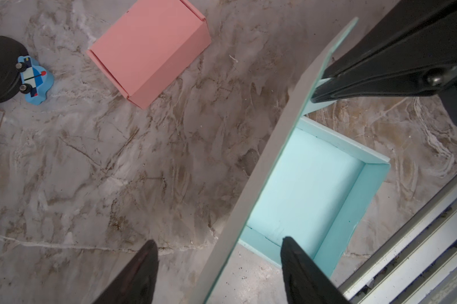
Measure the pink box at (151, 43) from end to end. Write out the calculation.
Real size ~ 15.2 cm
Edge pixels: (113, 82), (191, 4)
Size in the image = sqrt((191 - 113)**2 + (82 - 4)**2) = 110 px
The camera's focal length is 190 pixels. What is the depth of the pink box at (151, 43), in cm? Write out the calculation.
Depth = focal length * real size / size in the image = 190 * 15.2 / 110 = 26.3 cm
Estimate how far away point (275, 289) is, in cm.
24.8
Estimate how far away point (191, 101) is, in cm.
29.7
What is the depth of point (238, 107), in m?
0.29
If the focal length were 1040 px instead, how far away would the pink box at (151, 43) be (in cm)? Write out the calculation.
Depth = focal length * real size / size in the image = 1040 * 15.2 / 110 = 143.7 cm
